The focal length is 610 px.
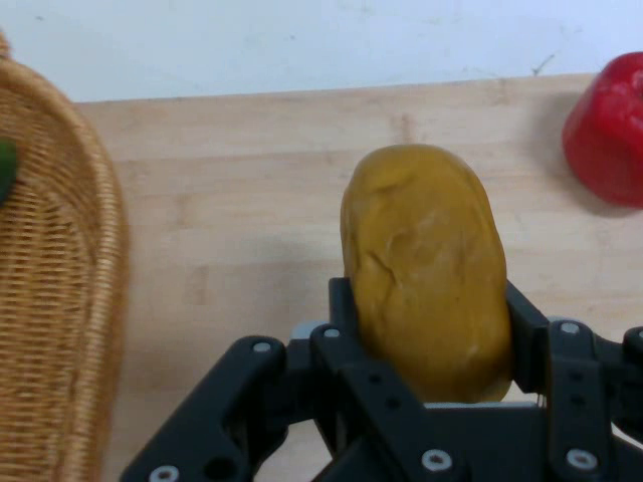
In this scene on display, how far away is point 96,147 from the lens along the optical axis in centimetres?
32.2

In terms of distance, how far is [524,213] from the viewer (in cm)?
36.2

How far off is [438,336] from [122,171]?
29.3 centimetres

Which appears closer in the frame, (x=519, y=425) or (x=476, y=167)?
(x=519, y=425)

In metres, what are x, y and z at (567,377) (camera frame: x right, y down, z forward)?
(0.047, 0.026, 0.118)

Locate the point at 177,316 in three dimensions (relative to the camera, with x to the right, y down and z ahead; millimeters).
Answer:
(-85, 45, 358)

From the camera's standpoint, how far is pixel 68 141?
360mm

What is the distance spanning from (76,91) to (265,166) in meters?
0.146

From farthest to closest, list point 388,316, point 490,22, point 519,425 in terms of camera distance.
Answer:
point 490,22, point 388,316, point 519,425

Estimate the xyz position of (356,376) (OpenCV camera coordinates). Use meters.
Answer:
(0.007, 0.027, 0.119)

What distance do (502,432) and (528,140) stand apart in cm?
29.8

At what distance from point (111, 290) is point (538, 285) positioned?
0.756 feet

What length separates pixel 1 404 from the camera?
340 mm

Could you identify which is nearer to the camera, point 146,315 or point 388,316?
point 388,316

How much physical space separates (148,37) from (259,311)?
21.4cm

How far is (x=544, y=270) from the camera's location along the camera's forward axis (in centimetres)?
35.0

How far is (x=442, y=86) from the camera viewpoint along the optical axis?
39.5 centimetres

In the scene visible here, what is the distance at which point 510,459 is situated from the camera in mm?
104

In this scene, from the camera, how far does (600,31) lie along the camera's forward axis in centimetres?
40.1

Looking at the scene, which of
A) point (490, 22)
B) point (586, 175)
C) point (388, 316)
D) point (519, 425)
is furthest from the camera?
point (490, 22)

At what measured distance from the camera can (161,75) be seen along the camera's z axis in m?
0.416

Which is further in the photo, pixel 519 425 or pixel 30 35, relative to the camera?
pixel 30 35

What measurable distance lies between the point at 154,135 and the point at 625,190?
0.285 m
